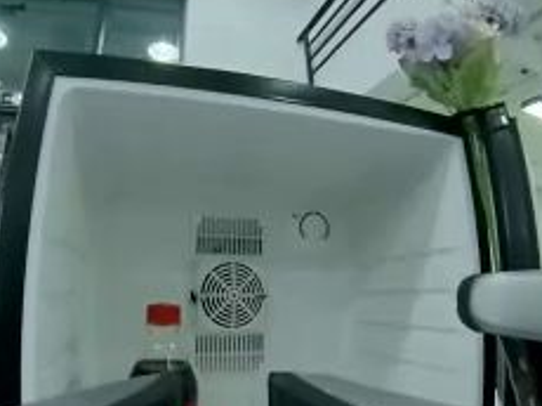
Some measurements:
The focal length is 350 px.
A gripper closing on the round fan grille needs an opening of about 8.2 centimetres.
Along the camera's viewing axis, the bottle at x=166, y=317 is 29.1 centimetres out.
From the viewpoint of this photo, the round fan grille is 43.4 centimetres away.
